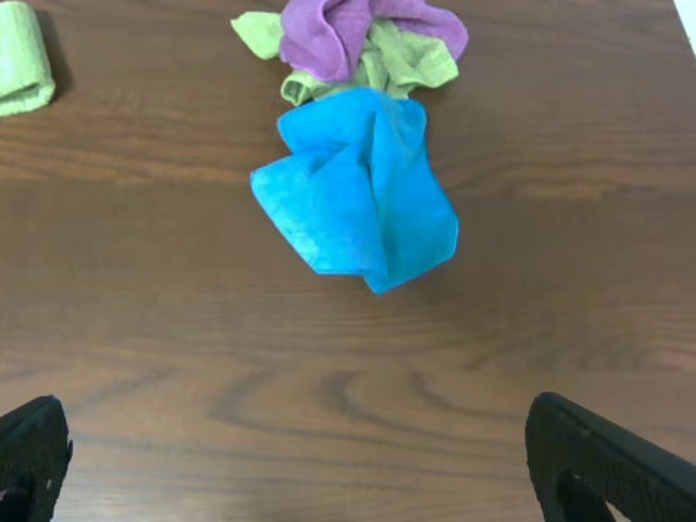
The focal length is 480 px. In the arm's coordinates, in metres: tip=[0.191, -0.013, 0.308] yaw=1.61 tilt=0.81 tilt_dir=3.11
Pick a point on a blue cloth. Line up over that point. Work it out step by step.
Blue cloth: pixel (350, 198)
Going straight down, the gripper lands at: (262, 443)
Error right in the image: about 0.071 m
Error up in the image: about 0.200 m
Image right, in the arm's axes = (cos(yaw), sin(yaw)) = (cos(1.61), sin(1.61)) = (-0.039, 0.999)
Image up, in the arm's axes = (-sin(yaw), cos(yaw)) = (-0.999, -0.039)
Move = error right * image right + error up * image up = 0.071 * (-0.039, 0.999) + 0.200 * (-0.999, -0.039) = (-0.203, 0.063) m
New position = tip + move = (0.191, -0.013) + (-0.203, 0.063) = (-0.012, 0.050) m
Distance to move = sqrt((-0.203)^2 + 0.063^2) = 0.213 m
Lined up before the move (within 0.02 m)? 0.213 >= 0.02, so no
